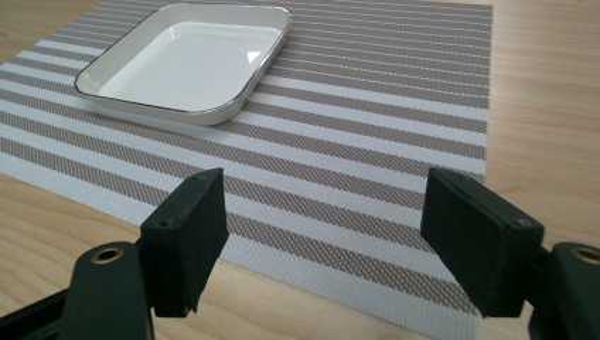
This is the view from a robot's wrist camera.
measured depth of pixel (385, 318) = 13.6 cm.
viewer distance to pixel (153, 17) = 30.8 cm.
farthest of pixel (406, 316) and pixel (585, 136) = Pixel (585, 136).
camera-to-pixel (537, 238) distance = 6.5 cm.
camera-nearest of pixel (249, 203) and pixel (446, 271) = Pixel (446, 271).
